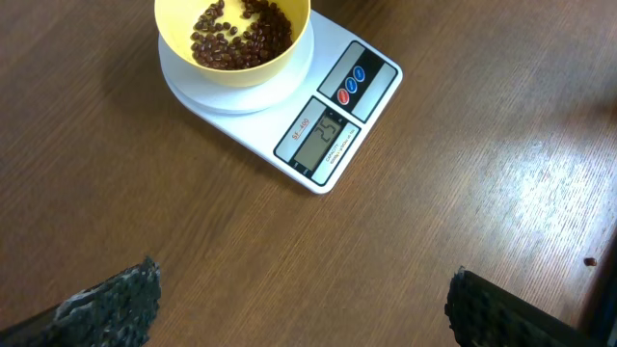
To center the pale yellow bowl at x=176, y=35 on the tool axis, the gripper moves 0.11 m to the left and 0.06 m up.
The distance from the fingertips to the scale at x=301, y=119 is 0.21 m.
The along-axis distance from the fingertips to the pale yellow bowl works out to 0.20 m.
